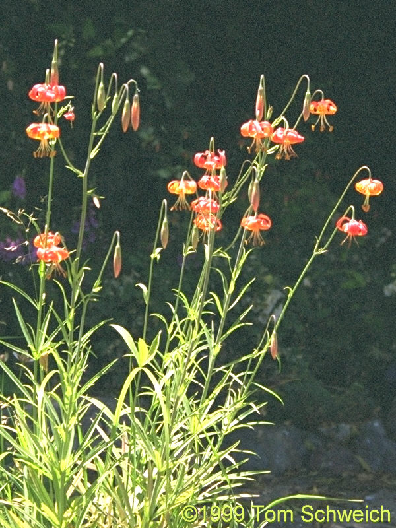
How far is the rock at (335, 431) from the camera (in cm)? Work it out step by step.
Edges: (319, 432), (357, 428)
Actual span ≈ 19.0 cm
Apparent span = √((357 − 319)² + (432 − 428)²) = 38 px
Focal length ≈ 950 px
Distance from the camera = focal length × actual span ÷ apparent span = 950 × 19.0 ÷ 38 = 475.0 cm
